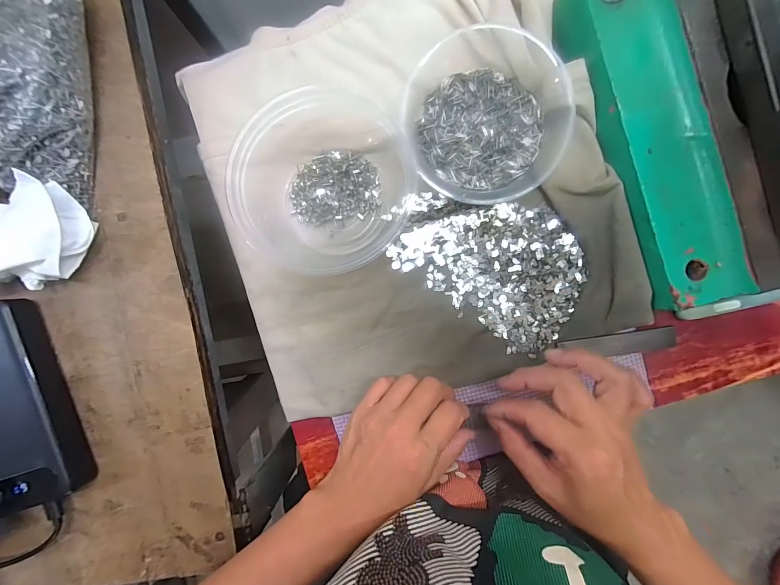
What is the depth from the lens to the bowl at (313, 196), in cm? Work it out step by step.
Opposite edges: (224, 181), (417, 181)
Real size across the view ≈ 15.3 cm
Size in the image = 417 - 224 = 193 px
Focal length ≈ 340 px
Depth = focal length × real size / size in the image = 340 × 15.3 / 193 = 27.0 cm
